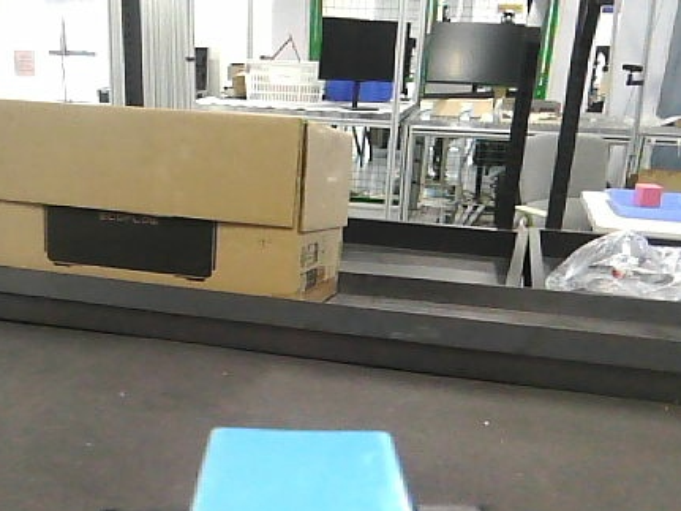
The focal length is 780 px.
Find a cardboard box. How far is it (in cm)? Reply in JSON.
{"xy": [190, 198], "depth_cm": 97.2}
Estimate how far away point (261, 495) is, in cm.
10.4
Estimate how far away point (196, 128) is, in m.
0.95
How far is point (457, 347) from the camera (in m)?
0.91
